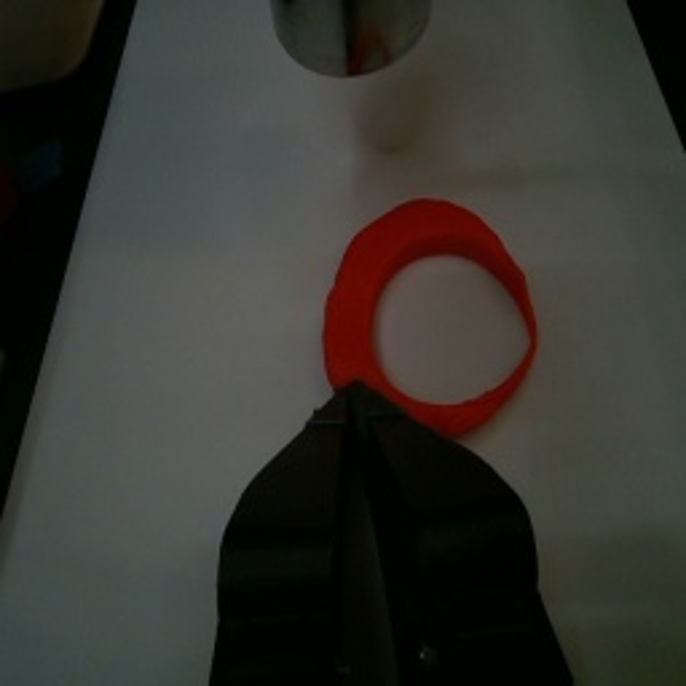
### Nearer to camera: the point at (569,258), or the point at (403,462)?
point at (403,462)

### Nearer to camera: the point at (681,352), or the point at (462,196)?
point at (681,352)

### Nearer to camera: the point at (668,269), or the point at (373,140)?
point at (668,269)

